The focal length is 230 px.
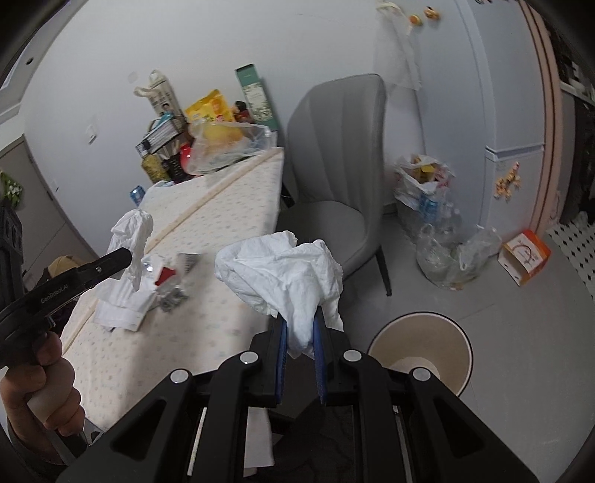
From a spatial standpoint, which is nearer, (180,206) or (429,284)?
(180,206)

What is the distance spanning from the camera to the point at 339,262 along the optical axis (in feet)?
2.094

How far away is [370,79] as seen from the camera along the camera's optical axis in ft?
1.519

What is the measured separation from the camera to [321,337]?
0.299ft

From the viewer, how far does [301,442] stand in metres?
0.252

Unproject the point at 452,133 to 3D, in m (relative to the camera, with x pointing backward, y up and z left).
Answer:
(-0.711, 0.523, -0.666)

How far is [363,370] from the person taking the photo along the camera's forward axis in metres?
0.068

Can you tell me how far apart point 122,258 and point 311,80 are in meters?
1.065

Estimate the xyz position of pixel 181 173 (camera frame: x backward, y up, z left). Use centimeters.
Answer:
(-92.2, 38.2, 54.2)

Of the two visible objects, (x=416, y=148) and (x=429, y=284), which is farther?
(x=416, y=148)

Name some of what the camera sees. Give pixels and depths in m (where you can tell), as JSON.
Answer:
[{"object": "grey chair", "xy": [334, 156], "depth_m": 0.748}, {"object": "orange box", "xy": [526, 256]}, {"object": "round white bin", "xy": [420, 343], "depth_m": 0.525}]

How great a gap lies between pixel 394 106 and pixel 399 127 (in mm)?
118

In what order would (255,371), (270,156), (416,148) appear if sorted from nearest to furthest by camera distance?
(255,371)
(270,156)
(416,148)

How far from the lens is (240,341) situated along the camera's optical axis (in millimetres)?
209

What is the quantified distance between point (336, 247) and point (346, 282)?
0.484 metres

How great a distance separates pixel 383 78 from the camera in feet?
2.531

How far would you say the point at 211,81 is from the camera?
2.611 ft

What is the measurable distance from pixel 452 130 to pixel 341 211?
63.7 cm
